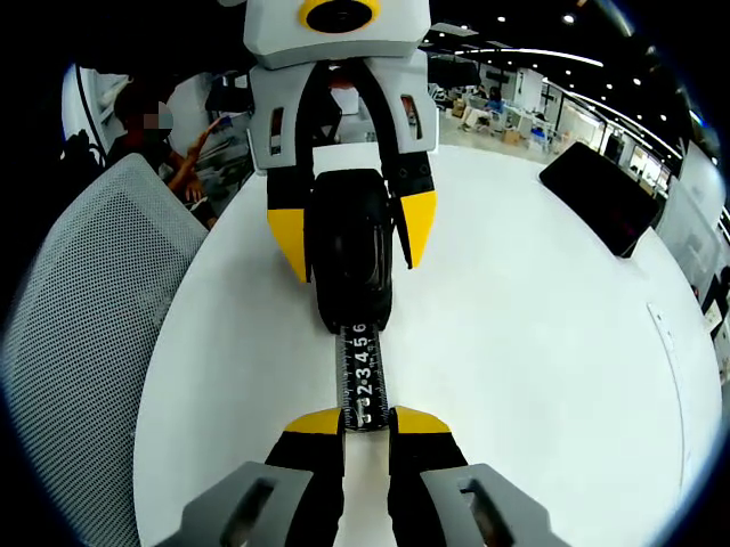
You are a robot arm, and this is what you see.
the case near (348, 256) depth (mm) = 124
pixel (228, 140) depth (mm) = 856
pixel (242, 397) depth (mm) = 134
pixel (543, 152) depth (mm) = 2765
